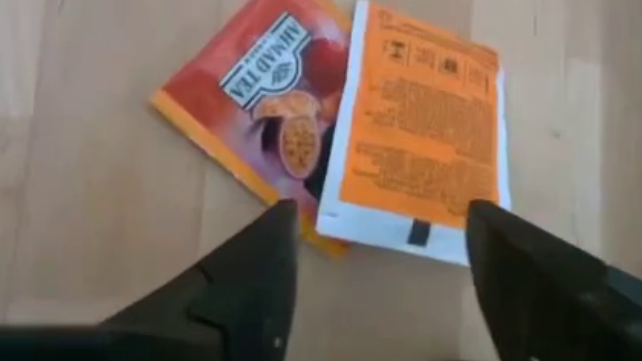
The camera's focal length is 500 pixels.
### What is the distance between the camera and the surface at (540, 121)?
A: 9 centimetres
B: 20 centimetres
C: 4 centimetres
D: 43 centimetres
B

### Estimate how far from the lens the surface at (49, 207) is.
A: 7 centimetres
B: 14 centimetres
B

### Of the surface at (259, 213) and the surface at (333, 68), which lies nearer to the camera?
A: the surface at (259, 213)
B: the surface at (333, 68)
A

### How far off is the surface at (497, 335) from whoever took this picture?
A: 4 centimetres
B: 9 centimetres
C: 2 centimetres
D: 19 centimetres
B

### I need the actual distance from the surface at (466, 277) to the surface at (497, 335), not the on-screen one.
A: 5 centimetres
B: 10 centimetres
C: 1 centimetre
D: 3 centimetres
B

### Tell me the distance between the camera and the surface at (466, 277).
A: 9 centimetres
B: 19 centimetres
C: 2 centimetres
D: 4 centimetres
B

